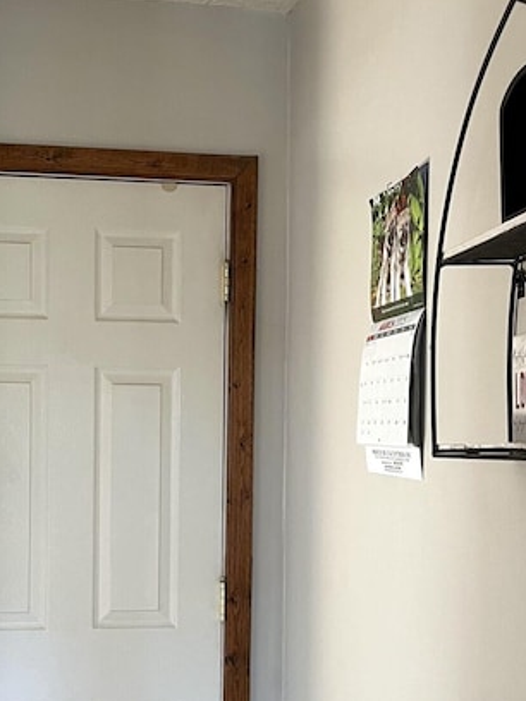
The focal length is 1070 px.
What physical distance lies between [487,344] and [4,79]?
1436mm

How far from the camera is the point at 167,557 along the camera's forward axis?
92.2 inches

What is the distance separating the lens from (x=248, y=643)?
7.66ft

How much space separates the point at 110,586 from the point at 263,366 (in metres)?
0.60

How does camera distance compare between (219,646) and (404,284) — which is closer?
(404,284)

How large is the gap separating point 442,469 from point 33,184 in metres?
1.27

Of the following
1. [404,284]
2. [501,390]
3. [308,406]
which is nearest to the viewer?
[501,390]

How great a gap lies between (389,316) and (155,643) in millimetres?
1031

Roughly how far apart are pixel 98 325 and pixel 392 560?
3.24 ft

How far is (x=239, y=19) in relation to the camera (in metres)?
2.45

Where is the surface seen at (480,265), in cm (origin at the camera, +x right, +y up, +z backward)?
(26, 10, -130)

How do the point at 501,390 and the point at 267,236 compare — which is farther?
the point at 267,236

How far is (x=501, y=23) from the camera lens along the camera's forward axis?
3.96 ft

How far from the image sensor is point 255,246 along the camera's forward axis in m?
2.41

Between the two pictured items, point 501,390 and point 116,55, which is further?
point 116,55

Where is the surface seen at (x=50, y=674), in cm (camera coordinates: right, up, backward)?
(-47, -71, -227)

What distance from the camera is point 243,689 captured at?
2.32m

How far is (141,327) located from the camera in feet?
7.75

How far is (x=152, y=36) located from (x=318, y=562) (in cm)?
120

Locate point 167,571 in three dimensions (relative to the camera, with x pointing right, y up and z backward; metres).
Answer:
(-0.21, -0.49, -2.34)

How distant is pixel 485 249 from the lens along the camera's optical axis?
1.16 m

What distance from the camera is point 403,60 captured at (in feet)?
5.46

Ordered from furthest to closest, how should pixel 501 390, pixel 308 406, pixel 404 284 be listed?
pixel 308 406 > pixel 404 284 > pixel 501 390
